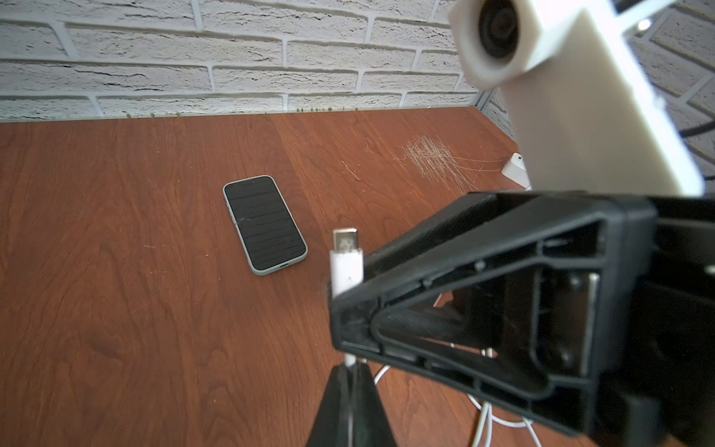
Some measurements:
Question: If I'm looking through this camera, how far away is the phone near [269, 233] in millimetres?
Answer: 333 mm

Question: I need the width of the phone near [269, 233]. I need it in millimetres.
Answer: 72 mm

